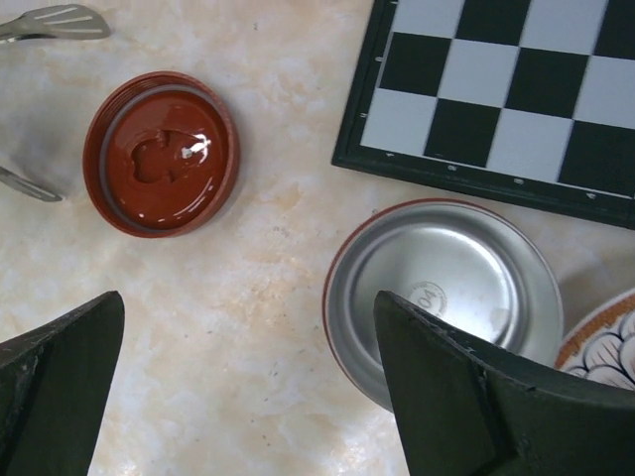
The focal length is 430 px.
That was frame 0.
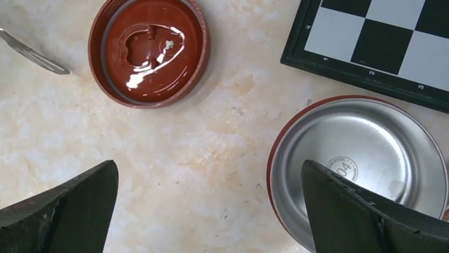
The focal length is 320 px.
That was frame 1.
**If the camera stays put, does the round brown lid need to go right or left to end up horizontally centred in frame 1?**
right

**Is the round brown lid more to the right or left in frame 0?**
left

